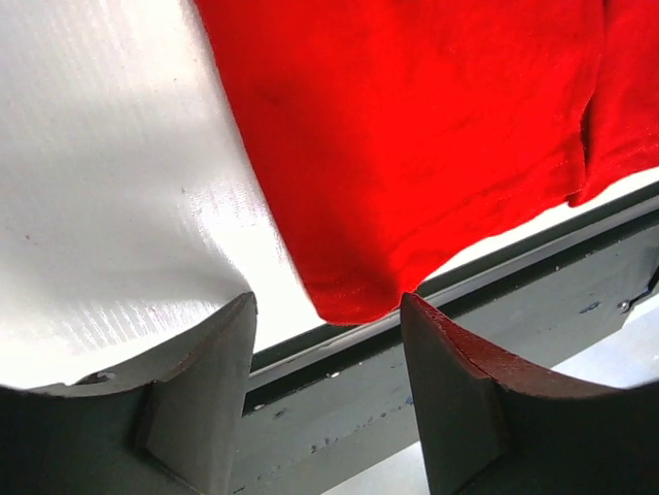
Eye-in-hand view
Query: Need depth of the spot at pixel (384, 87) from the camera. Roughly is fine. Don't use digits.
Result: Twelve centimetres.
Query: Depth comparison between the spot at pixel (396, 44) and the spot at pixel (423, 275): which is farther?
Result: The spot at pixel (423, 275).
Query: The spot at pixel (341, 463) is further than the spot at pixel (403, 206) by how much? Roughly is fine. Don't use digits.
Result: Twelve centimetres.
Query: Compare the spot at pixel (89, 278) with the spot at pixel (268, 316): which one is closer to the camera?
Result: The spot at pixel (89, 278).
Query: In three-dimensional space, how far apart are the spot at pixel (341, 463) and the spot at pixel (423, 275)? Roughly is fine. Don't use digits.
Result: Seventeen centimetres.
